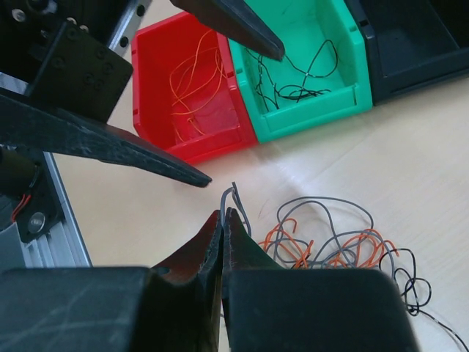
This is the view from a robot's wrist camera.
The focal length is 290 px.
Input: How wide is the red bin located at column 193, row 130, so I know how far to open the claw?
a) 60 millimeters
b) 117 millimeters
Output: b
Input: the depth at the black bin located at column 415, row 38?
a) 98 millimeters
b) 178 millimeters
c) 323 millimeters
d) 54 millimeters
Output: c
